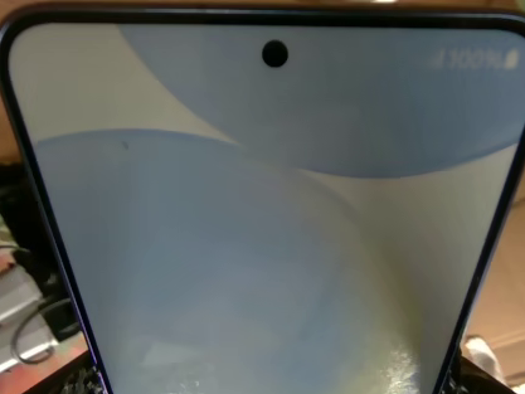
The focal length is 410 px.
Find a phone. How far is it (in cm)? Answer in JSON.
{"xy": [275, 151], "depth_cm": 6.0}
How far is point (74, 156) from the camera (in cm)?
6.1
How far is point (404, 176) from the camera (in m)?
0.061
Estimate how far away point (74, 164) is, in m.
0.061
